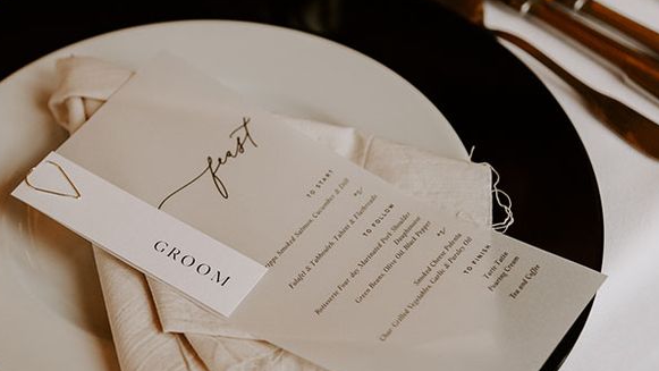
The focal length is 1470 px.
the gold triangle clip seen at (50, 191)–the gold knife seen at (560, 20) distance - 0.271 m
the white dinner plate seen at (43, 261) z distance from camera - 0.599 m
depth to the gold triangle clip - 0.595 m
